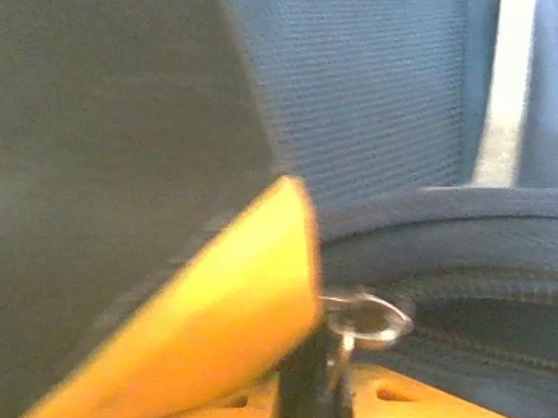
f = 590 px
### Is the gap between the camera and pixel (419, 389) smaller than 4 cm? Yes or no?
no

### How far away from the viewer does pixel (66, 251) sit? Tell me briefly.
Looks like 5.0 cm.

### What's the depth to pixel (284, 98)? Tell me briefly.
Roughly 15.7 cm from the viewpoint.

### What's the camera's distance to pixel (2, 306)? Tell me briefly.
Close to 4.9 cm.

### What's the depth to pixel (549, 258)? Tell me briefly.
Depth: 8.6 cm.

